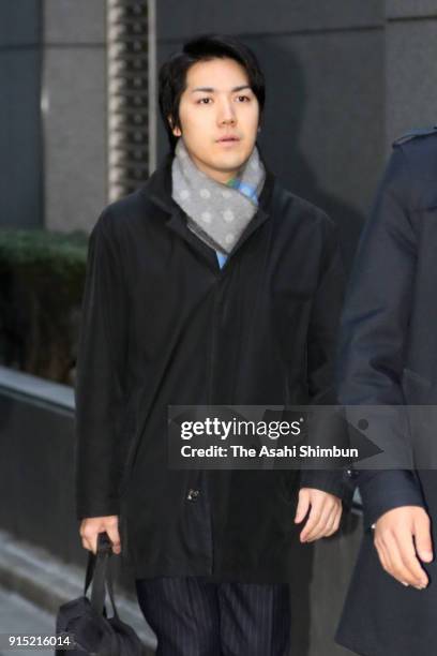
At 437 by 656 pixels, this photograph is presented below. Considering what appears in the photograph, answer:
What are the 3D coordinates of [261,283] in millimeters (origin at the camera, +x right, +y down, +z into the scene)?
(113, -115, 6895)

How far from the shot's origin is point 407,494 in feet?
17.1

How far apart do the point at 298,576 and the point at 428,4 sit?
3.84 m

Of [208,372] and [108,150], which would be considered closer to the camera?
[208,372]

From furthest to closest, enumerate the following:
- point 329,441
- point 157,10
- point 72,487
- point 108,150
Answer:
point 108,150 > point 157,10 > point 72,487 > point 329,441

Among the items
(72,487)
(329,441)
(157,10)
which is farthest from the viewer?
(157,10)

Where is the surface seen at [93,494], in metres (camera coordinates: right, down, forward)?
(-0.33, 0.44, 7.01)

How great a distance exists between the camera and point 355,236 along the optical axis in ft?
42.5

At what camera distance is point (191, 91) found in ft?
22.4

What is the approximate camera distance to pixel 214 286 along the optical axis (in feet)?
22.6

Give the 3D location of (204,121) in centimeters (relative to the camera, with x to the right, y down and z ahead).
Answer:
(-4, -53, 681)

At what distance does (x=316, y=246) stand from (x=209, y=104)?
496 millimetres

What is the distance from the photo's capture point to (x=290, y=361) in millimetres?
6953

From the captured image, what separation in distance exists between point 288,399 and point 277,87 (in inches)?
273

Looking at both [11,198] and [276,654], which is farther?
[11,198]

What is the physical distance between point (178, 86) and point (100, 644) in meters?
1.46

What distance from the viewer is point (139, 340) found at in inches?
274

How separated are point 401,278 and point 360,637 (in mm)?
738

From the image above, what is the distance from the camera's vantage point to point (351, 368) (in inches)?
211

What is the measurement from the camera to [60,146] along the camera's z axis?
18740mm

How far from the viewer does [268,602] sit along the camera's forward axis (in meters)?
7.02

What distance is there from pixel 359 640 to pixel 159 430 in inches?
62.5

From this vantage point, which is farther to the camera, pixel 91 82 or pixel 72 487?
pixel 91 82
